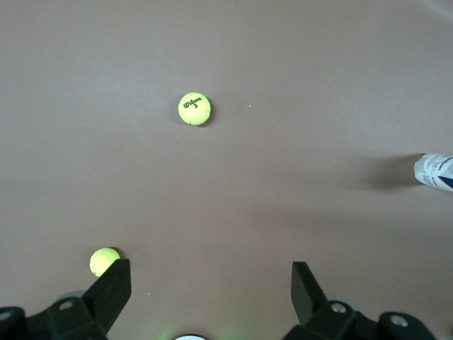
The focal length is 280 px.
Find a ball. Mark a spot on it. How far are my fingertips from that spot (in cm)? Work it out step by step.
Where the fingertips would meet: pixel (211, 276), depth ≈ 16.4 cm
Ball: pixel (194, 108), depth ≈ 57.3 cm
Ahead = object depth − fingertip depth = 57.3 − 16.4 = 40.9 cm
Right of the fingertips ≈ -6.2 cm
Down from the fingertips ≈ -19.8 cm
Total distance = √(ahead² + right² + down²) = √(40.9² + (-6.2)² + (-19.8)²) = 45.9 cm
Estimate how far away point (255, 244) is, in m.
0.68
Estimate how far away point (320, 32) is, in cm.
60.0
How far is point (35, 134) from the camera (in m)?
0.65
